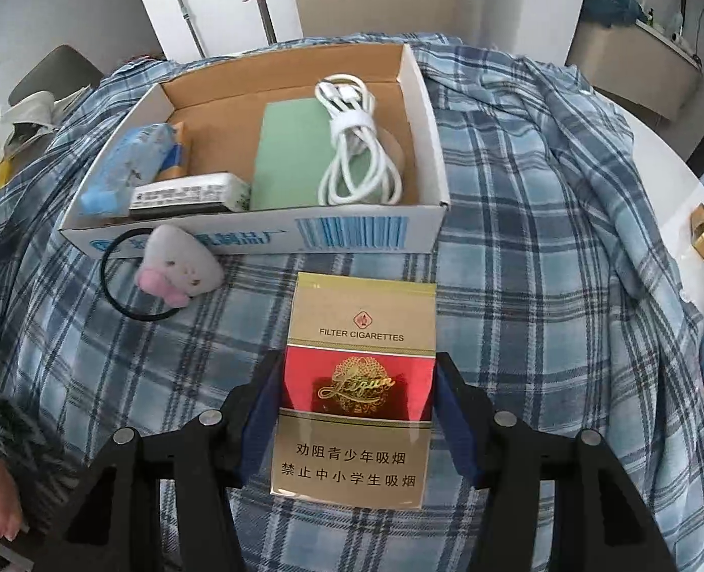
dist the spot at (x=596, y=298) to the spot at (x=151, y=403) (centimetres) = 24.7
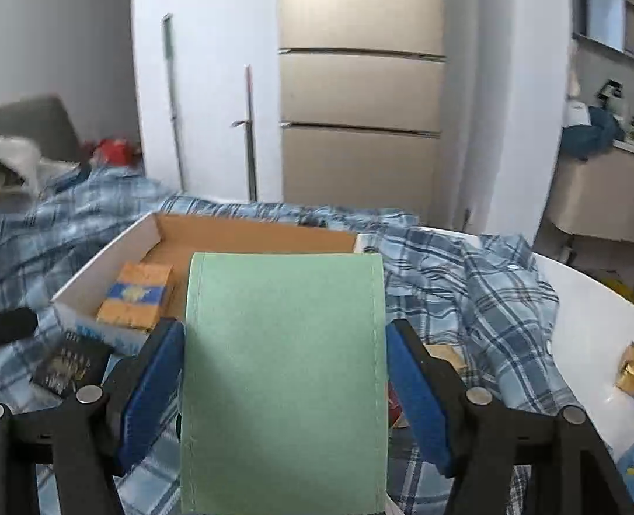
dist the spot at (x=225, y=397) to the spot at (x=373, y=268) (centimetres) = 6.6
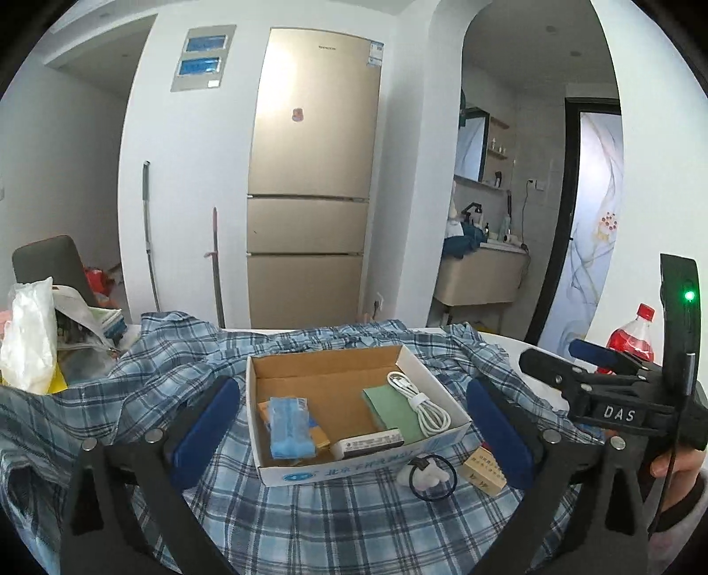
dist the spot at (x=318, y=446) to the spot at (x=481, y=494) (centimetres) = 18.8
